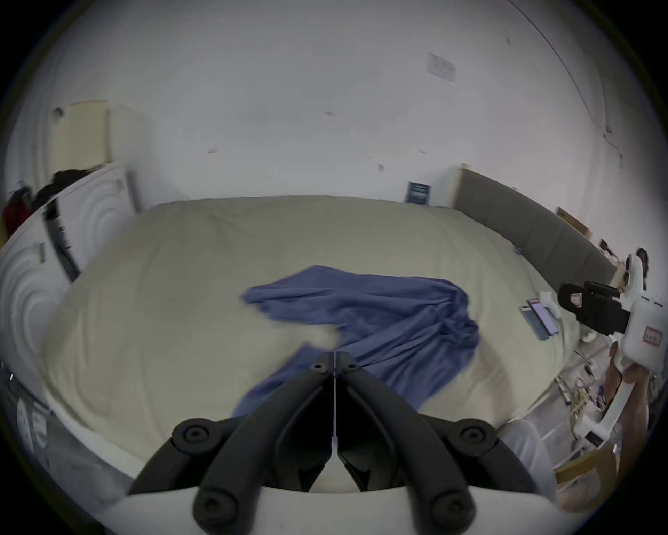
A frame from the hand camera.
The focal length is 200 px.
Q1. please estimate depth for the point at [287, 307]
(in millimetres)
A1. 401 millimetres.

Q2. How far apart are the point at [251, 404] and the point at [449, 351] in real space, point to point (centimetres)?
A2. 36.8 centimetres.

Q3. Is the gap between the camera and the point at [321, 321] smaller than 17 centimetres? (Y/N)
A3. N.

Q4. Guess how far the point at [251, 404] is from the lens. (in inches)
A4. 9.2 inches.

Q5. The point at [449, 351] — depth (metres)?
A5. 0.329 metres.

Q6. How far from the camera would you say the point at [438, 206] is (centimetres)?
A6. 125.5 centimetres.

